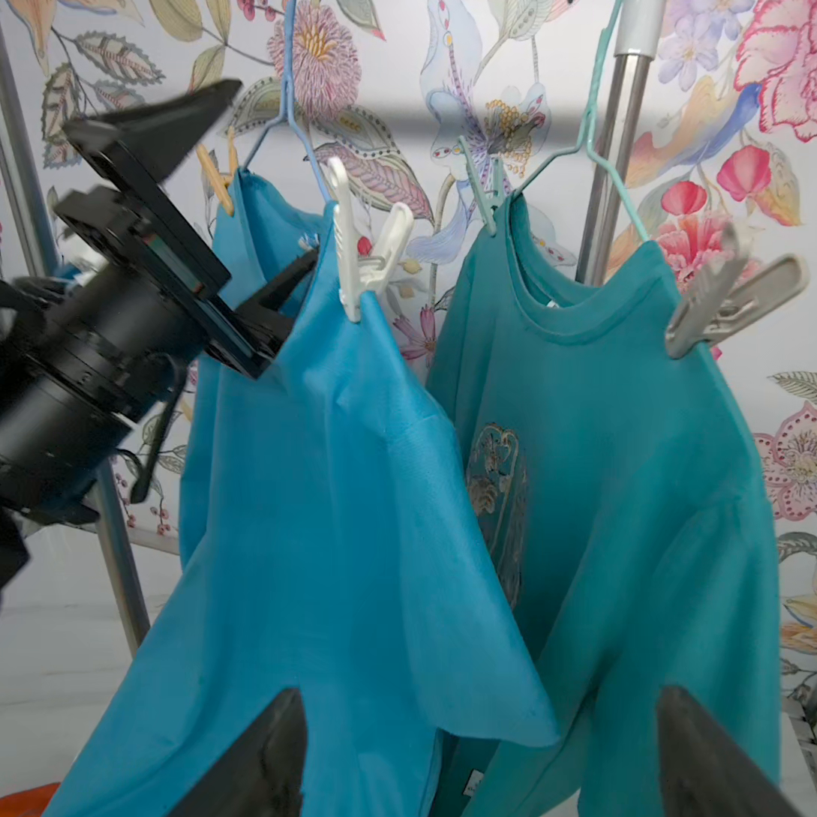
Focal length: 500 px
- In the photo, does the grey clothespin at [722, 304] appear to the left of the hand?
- Nope.
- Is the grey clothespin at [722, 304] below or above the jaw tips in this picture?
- In the picture, the grey clothespin at [722, 304] is above the jaw tips.
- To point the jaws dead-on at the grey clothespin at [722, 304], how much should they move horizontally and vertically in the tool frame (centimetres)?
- Go 8 centimetres right and 5 centimetres up.
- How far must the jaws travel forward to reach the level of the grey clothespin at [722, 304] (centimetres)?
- Roughly 12 centimetres ahead of the tips.
